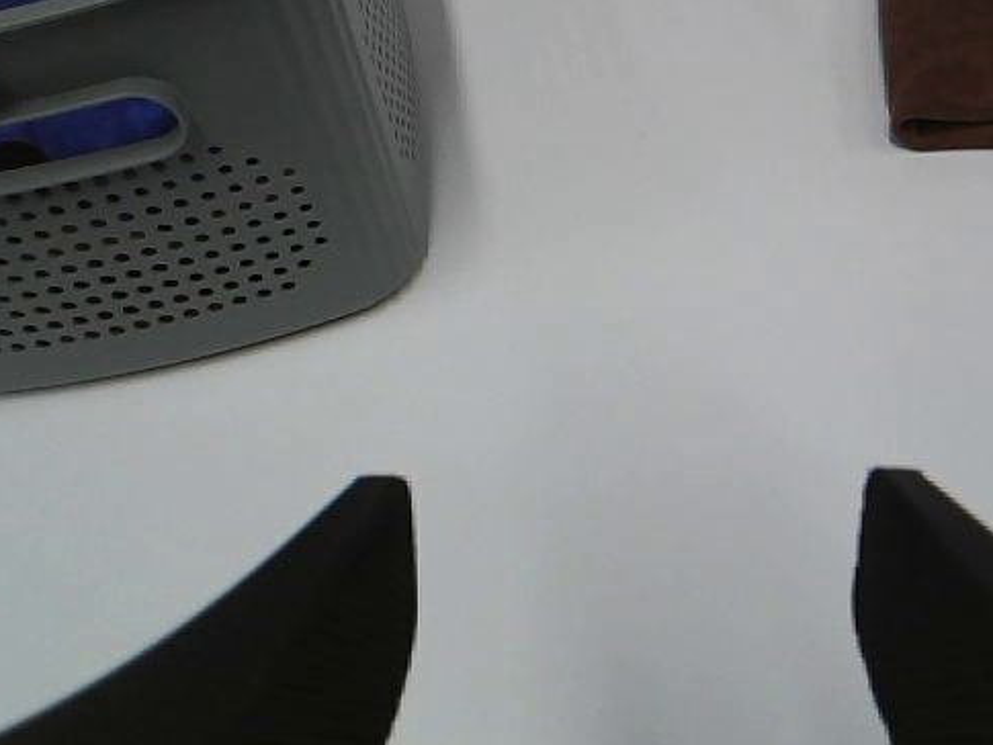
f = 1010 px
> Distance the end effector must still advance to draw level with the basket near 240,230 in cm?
28.9
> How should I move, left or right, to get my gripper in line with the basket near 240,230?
left
